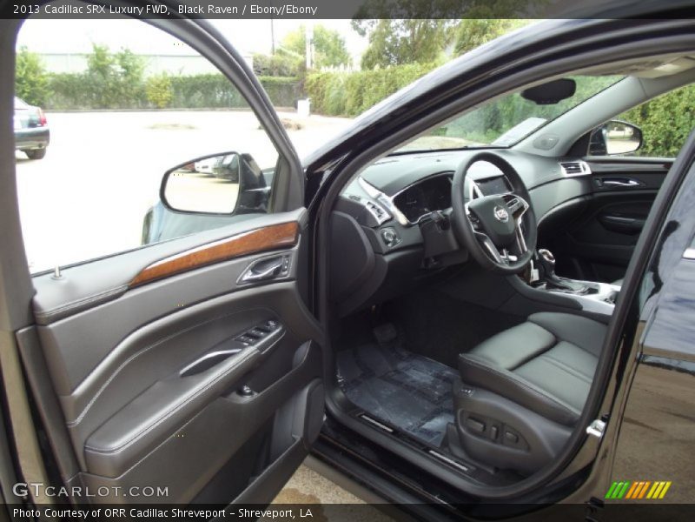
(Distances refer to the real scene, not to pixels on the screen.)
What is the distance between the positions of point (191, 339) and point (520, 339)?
47.6 inches

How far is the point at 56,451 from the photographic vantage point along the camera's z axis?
3.28ft

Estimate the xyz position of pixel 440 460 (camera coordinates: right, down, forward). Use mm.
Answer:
(313, 675, 1690)

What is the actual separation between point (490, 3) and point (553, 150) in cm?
727

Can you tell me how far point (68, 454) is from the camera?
39.9 inches

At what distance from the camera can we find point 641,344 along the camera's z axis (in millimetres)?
1068

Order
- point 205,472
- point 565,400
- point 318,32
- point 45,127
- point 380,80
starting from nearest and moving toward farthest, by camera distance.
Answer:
1. point 45,127
2. point 205,472
3. point 565,400
4. point 380,80
5. point 318,32

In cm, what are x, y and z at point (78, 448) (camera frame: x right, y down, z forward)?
(-55, 38, 102)

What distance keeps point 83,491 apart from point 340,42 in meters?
17.9

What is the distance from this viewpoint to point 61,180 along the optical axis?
1055mm

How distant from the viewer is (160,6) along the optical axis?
105 centimetres

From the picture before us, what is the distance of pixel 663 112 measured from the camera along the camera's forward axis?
123 inches

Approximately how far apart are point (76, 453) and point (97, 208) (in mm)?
534

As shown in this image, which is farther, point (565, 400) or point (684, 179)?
point (565, 400)

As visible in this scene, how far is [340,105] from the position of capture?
49.8 ft

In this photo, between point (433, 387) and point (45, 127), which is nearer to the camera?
point (45, 127)

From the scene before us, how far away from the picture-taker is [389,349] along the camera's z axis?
8.75 feet

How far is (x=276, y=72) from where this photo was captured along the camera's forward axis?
1027cm

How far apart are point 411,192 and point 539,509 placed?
146 cm

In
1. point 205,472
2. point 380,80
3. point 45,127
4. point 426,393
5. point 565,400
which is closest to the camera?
point 45,127

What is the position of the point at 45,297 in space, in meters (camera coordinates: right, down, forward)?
(-0.58, 0.07, 0.95)

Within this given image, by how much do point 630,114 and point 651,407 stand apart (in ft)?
8.60

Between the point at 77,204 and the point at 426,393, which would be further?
the point at 426,393
